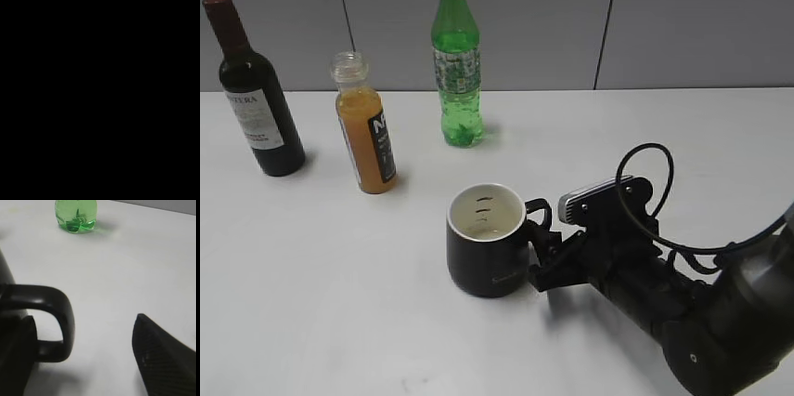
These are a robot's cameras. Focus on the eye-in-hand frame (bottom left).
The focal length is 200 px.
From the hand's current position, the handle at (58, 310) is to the left.
